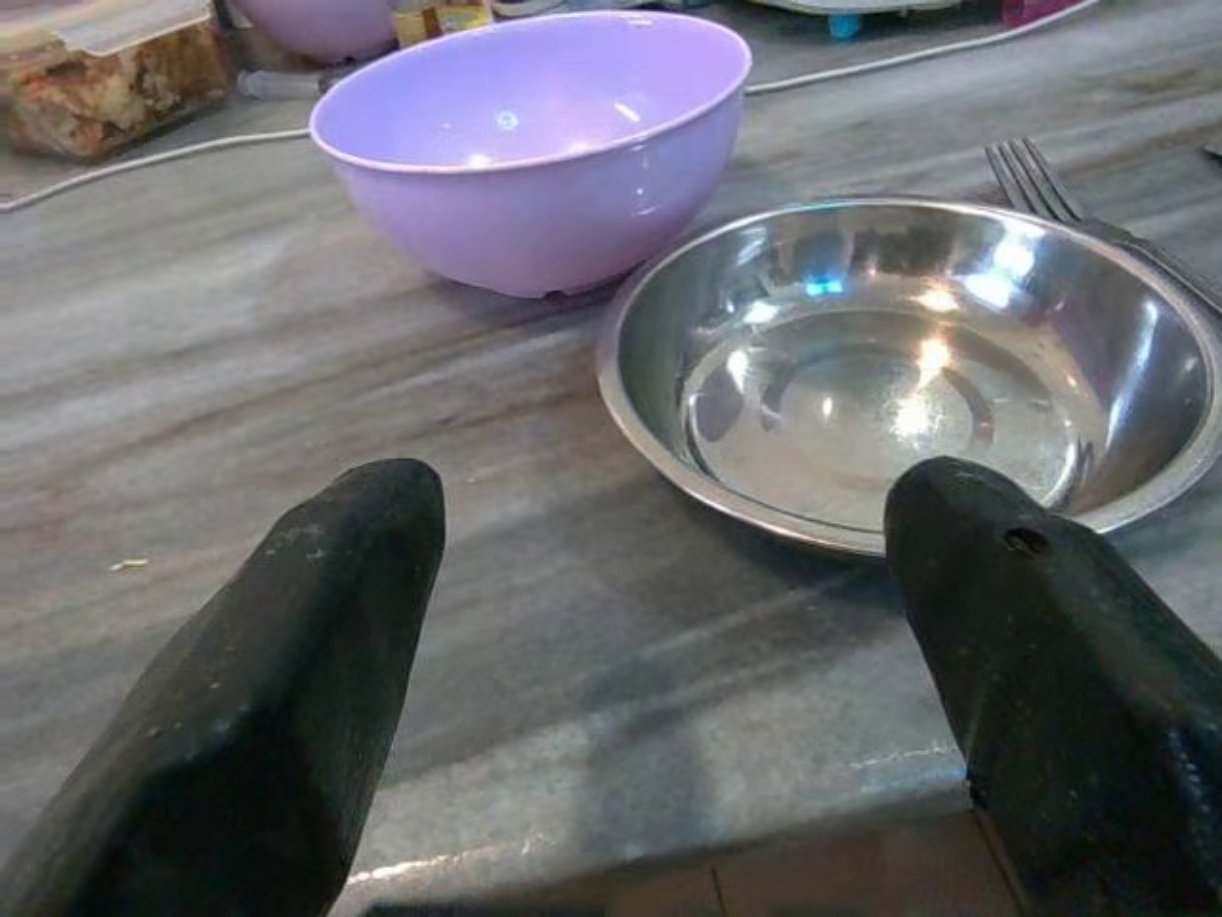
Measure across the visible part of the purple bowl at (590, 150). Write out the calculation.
True size ≈ 11.4 cm
Endpoints: (342, 178), (736, 134)
Apparent size = sqrt((736 - 342)^2 + (178 - 134)^2) = 396 px
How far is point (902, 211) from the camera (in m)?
0.224
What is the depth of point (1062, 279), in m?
0.203
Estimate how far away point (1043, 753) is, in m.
0.067
